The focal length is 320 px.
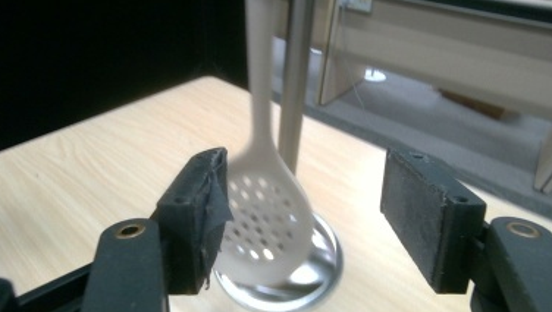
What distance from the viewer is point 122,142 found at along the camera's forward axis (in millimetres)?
508

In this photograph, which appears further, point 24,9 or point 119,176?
point 24,9

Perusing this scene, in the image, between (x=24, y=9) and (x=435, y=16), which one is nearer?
(x=24, y=9)

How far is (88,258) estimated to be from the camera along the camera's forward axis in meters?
0.34

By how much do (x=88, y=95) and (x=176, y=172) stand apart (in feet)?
3.65

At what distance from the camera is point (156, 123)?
1.824 feet

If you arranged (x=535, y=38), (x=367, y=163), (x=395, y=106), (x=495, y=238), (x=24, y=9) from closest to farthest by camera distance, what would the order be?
1. (x=495, y=238)
2. (x=367, y=163)
3. (x=24, y=9)
4. (x=535, y=38)
5. (x=395, y=106)

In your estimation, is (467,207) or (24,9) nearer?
(467,207)

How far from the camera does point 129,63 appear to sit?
138.7 centimetres

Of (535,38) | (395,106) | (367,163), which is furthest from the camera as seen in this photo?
(395,106)

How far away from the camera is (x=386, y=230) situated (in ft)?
1.27

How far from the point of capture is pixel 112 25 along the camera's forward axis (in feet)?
4.10

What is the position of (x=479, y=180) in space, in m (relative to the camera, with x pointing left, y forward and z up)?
(-0.995, 1.551, -0.122)

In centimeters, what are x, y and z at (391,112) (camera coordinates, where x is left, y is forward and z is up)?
(-74.3, 204.8, 28.5)

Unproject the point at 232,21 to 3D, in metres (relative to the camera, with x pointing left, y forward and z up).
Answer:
(0.203, 1.479, 0.634)

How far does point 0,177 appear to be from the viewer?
0.43 m

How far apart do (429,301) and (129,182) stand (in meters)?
0.39

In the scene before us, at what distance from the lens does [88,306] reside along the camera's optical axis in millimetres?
50

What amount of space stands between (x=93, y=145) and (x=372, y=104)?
74.04 inches

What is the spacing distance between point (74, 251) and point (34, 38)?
1082 millimetres

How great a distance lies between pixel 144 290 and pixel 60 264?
35.9 cm

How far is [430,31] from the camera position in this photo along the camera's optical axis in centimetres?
146.1

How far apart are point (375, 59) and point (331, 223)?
1514mm
